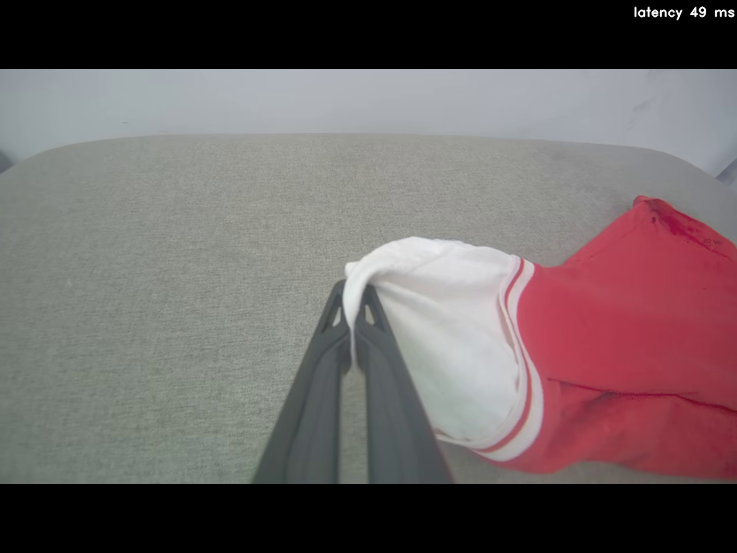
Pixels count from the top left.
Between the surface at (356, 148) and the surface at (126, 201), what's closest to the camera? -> The surface at (126, 201)
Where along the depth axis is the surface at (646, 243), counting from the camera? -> ~26.6 cm
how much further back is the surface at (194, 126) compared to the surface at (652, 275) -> ~31.3 cm
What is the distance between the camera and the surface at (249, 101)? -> ~53.1 cm
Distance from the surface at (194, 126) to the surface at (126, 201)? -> ~37.6 cm
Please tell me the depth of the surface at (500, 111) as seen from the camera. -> ~60.1 cm
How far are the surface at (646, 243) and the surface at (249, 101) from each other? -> ~64.2 cm
